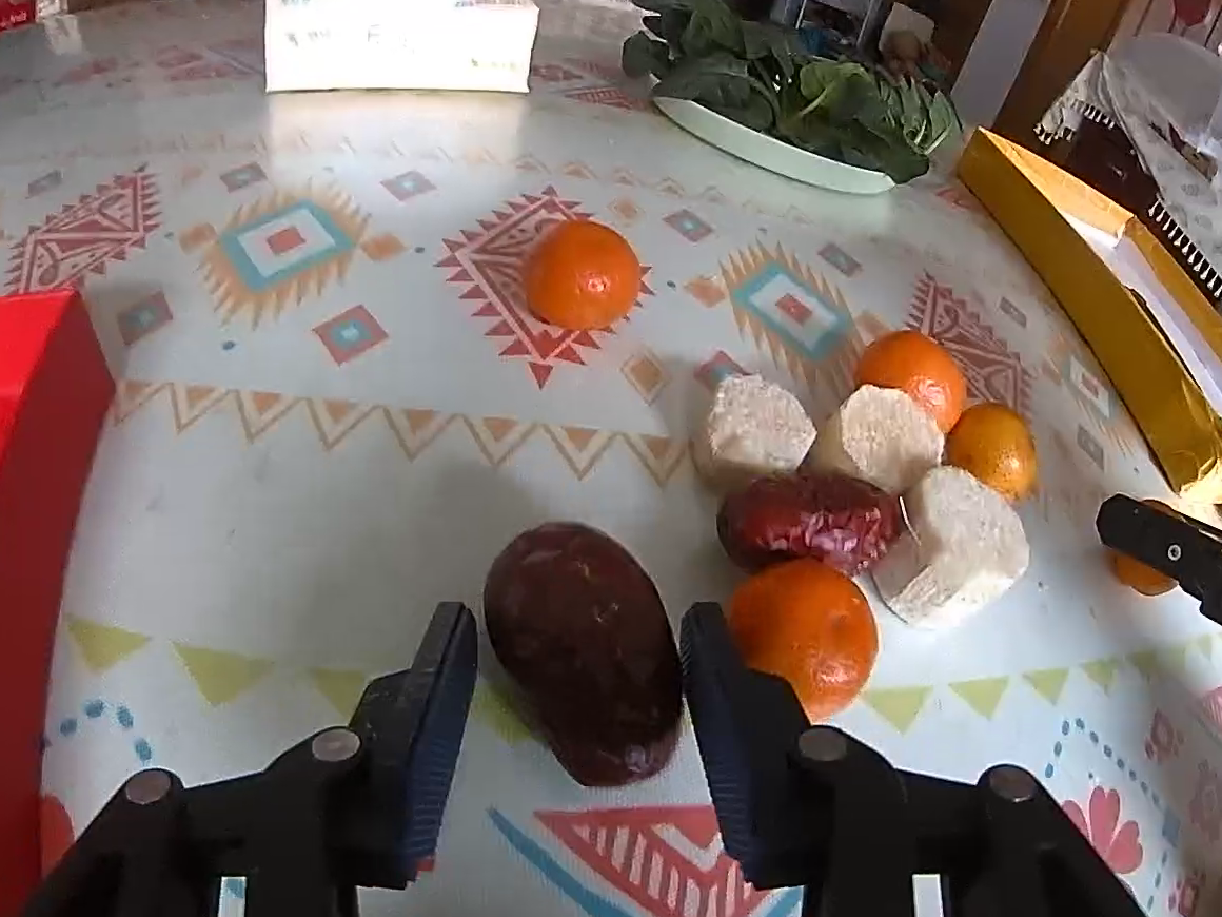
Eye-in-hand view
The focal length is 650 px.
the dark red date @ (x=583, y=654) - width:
3.0 centimeters
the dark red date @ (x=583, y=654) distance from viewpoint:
10.5 centimeters
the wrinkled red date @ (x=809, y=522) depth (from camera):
13.5 centimeters
